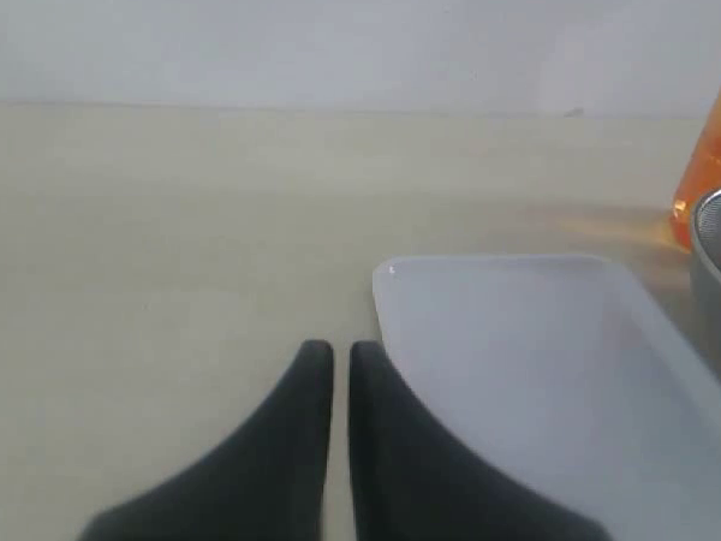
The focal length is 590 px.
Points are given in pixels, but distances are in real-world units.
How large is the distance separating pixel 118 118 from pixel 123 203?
20.4 cm

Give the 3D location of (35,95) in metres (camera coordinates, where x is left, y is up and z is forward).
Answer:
(0.381, 0.205, 0.687)

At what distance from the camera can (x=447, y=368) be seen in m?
0.376

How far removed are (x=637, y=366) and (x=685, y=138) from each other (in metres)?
0.433

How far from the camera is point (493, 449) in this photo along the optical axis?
329mm

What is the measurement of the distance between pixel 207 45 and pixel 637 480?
0.593 meters

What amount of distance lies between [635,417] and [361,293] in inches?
7.52

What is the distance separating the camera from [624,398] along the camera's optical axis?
0.363m

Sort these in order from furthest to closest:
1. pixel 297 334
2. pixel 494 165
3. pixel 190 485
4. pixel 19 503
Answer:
pixel 494 165 > pixel 297 334 > pixel 19 503 > pixel 190 485

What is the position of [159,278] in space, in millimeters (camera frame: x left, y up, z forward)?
(149, -6, 436)

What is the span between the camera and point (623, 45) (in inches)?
27.47

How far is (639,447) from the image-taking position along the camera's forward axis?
33.5cm

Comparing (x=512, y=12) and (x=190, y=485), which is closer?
(x=190, y=485)

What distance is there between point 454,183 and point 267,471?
0.538 meters

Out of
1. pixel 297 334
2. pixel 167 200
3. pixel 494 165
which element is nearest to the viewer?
pixel 297 334

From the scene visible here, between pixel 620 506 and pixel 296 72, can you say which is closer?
pixel 620 506

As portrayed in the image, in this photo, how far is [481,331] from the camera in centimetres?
40.5

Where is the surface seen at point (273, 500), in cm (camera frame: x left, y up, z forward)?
(0.9, -2.4, 6.2)

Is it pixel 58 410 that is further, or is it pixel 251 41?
pixel 251 41

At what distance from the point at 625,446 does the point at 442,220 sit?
9.79 inches

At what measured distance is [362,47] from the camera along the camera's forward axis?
2.218ft

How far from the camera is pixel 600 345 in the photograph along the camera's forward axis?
1.311 ft

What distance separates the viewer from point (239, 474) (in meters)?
0.068
